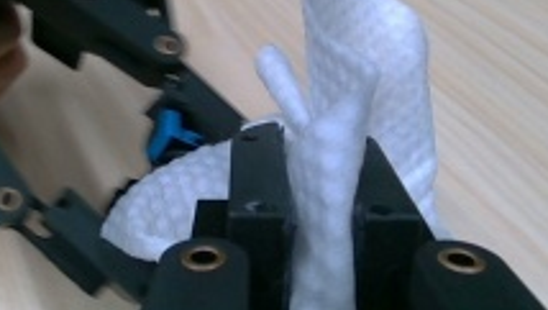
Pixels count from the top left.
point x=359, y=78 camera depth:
9.0 cm
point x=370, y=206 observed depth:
7.9 cm
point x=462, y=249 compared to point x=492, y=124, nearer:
Point x=462, y=249
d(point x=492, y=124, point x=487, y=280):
16.6 cm
